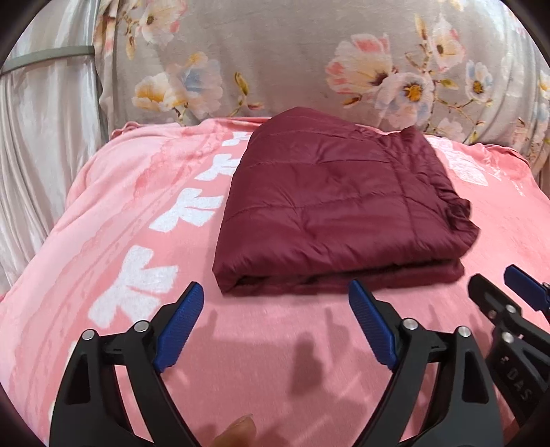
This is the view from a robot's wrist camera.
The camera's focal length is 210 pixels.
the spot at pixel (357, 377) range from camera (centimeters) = 10.9
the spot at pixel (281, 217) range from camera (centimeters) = 15.9
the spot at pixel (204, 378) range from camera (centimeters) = 11.5
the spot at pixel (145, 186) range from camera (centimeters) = 36.5
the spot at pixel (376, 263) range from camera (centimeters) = 14.0
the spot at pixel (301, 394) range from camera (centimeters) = 10.4
